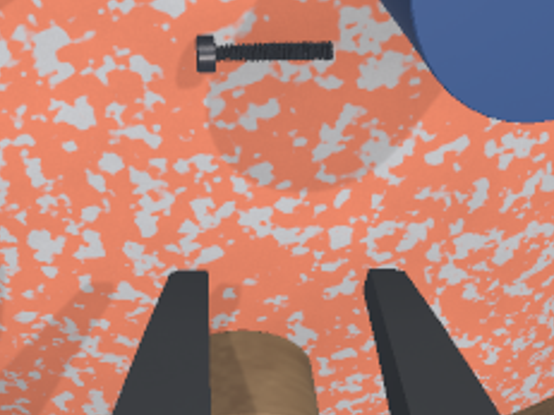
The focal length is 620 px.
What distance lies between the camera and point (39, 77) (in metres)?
0.121

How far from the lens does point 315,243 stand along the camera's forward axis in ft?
0.531

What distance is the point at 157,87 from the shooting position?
126 millimetres

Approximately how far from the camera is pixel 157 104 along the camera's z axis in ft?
0.424

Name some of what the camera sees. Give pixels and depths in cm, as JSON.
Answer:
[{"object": "bolt", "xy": [257, 51], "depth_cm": 11.9}]

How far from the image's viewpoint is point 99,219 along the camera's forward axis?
148 millimetres

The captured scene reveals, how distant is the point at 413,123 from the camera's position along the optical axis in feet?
0.462

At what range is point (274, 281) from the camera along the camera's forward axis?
0.170 metres
